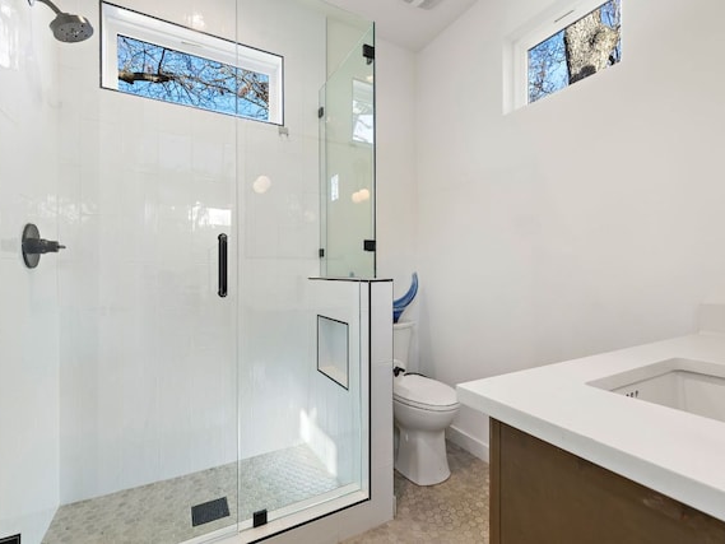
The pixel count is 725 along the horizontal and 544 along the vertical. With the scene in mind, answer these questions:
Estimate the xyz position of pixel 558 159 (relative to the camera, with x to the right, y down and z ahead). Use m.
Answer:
(0.91, -0.52, 1.64)

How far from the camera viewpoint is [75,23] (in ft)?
4.26

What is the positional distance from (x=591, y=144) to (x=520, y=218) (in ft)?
1.43

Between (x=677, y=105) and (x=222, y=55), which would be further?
(x=222, y=55)

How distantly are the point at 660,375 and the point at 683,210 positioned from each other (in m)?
0.77

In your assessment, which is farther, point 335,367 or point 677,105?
point 335,367

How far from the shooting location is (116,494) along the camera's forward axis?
166cm

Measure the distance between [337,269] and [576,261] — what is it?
1.17 meters

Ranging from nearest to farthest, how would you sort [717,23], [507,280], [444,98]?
[717,23] < [507,280] < [444,98]

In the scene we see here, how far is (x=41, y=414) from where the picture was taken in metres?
1.38

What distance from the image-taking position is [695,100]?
4.01 feet

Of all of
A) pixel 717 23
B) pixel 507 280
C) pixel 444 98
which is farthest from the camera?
pixel 444 98

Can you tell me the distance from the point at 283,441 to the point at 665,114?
225cm

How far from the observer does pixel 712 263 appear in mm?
1178

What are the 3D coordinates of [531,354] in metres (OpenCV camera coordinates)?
(0.83, 0.41, 1.75)

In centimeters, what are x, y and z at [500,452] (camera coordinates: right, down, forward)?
(24, 31, 61)

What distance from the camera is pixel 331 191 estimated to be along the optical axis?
2.08 m

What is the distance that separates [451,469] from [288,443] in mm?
884

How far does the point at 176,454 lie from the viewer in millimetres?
1789

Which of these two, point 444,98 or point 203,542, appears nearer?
point 203,542

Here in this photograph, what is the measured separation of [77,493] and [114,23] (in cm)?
215

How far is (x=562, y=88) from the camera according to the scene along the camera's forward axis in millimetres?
1692

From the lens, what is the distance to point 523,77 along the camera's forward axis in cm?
191
